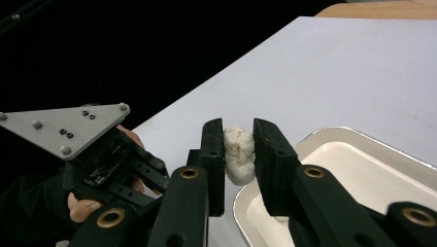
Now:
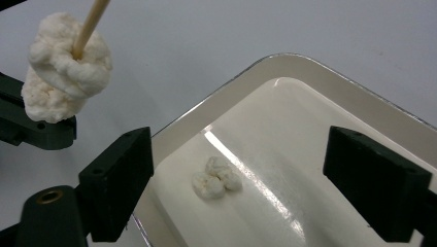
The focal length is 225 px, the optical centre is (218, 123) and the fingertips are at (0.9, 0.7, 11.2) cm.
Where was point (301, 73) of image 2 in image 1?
[343, 138]
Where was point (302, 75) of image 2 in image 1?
[344, 139]
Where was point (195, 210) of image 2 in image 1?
[273, 227]
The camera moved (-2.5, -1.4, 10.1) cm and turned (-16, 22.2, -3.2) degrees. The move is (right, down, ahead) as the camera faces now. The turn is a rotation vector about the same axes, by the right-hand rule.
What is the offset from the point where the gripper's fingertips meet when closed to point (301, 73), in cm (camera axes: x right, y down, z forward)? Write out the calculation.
Match in image 1: (343, 138)
Lens distortion: small
Without the rotation = (343, 138) rotated by (16, -22.2, 3.2) degrees = (247, 80)
Parallax in x = 247 - 301 = -54 px
Pixels from centre = 247 - 218 = 29 px
Depth = (focal length · move right - pixels from centre · move ahead) / parallax = (225 · (-2.5) - 29 · 10.1) / (-54) = (-562.5 - 292.9) / (-54) = -855.4 / (-54) = 15.8 cm
Right of the camera = (x - centre x) · depth / focal length = (301 - 218) · 15.8 / 225 = 5.8 cm
Down from the camera = (y - centre y) · depth / focal length = (73 - 123) · 15.8 / 225 = -3.5 cm
Offset = (right, down, depth) - fingertips = (5.8, -3.5, 15.8) - (0.9, 0.7, 11.2) = (4.9, -4.2, 4.6) cm
Would closing now pinch that exact spot? no
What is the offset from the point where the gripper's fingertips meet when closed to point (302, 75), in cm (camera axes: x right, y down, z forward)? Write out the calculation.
Match in image 1: (344, 139)
Lens distortion: small
Without the rotation = (344, 139) rotated by (16, -22.2, 3.2) degrees = (247, 81)
Parallax in x = 247 - 302 = -55 px
Pixels from centre = 247 - 218 = 29 px
Depth = (focal length · move right - pixels from centre · move ahead) / parallax = (225 · (-2.5) - 29 · 10.1) / (-55) = (-562.5 - 292.9) / (-55) = -855.4 / (-55) = 15.6 cm
Right of the camera = (x - centre x) · depth / focal length = (302 - 218) · 15.6 / 225 = 5.8 cm
Down from the camera = (y - centre y) · depth / focal length = (75 - 123) · 15.6 / 225 = -3.3 cm
Offset = (right, down, depth) - fingertips = (5.8, -3.3, 15.6) - (0.9, 0.7, 11.2) = (4.9, -4.0, 4.4) cm
Would closing now pinch that exact spot? no
